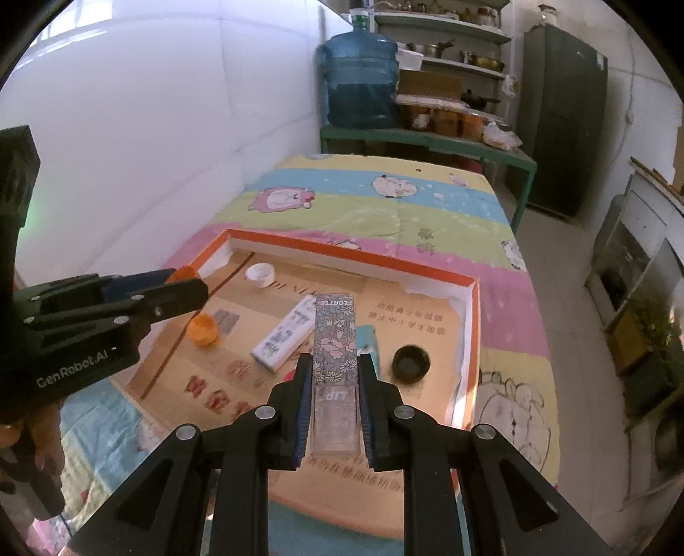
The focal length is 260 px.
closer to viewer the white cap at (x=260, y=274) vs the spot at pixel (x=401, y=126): the white cap at (x=260, y=274)
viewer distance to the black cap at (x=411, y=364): 200 mm
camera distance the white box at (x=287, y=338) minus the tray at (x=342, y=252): -63 mm
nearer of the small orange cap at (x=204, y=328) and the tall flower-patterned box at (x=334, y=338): the tall flower-patterned box
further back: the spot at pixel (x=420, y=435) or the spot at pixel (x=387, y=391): the spot at pixel (x=387, y=391)
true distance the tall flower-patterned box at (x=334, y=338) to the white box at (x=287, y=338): 103 mm
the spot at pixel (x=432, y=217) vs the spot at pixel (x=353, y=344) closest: the spot at pixel (x=353, y=344)
